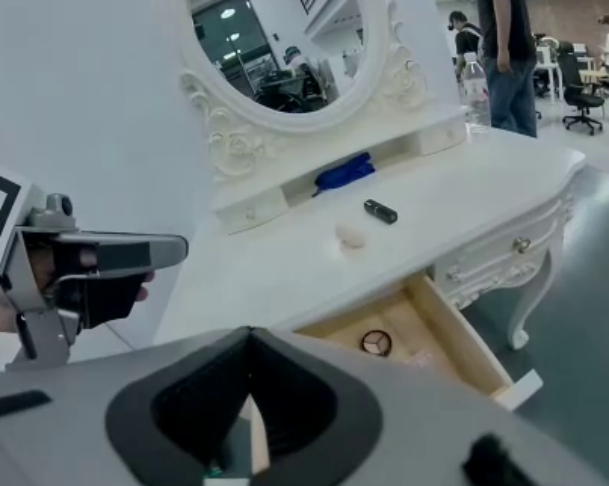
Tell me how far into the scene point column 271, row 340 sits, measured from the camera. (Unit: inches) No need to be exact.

I'd say 4in.

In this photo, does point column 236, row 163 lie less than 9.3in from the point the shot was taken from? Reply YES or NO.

NO

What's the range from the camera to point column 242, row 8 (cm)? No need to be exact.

The depth is 304cm.

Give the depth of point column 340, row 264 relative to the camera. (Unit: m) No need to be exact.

Depth: 0.37m.

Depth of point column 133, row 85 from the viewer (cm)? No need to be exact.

Somewhere near 41cm.

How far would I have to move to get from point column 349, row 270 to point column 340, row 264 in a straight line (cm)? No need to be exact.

2cm

